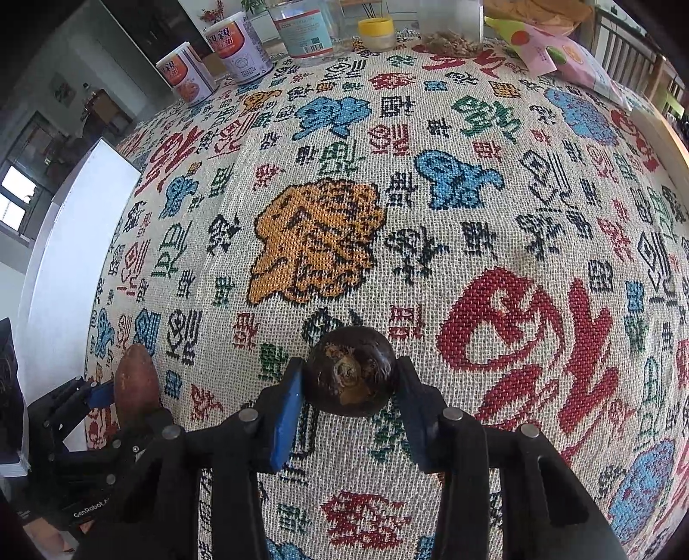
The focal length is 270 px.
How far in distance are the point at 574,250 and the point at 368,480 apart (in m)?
0.177

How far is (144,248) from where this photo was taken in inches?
8.34

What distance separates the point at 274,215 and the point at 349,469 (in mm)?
165

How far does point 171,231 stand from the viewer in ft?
0.672

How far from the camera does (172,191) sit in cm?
22.5

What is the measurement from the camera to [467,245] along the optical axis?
5.27 inches

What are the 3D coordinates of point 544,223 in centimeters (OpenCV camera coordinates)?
(12.0, -4.5, 12.5)

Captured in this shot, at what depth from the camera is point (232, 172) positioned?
201 mm

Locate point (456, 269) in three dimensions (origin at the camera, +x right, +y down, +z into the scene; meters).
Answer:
(0.058, -0.015, 0.134)

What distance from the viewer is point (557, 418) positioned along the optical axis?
97 mm

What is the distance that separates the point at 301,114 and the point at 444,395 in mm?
254

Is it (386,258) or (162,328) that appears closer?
(386,258)

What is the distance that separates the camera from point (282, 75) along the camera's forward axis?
0.256 metres

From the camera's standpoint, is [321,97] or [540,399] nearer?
[540,399]

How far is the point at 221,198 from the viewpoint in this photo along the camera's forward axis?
0.638ft

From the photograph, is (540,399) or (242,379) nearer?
(540,399)

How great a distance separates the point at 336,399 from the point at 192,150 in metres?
0.319

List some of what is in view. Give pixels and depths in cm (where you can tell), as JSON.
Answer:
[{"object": "sweet potato", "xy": [133, 383], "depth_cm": 12.8}, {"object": "dark round fruit", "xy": [351, 374], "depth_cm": 10.2}, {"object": "snack bag", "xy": [555, 51]}]
